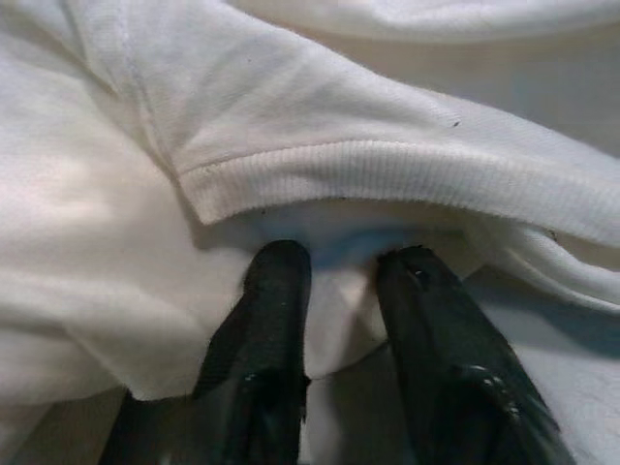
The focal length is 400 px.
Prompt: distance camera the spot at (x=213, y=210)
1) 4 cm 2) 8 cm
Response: 2

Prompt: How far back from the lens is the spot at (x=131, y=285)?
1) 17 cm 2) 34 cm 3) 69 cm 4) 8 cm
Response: 4

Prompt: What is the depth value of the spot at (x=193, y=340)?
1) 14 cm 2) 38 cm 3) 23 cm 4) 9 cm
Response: 4

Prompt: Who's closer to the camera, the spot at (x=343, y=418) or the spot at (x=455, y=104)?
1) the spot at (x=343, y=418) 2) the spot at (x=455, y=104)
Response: 2

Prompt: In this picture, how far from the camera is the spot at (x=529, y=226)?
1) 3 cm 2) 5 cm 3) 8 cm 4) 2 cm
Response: 3

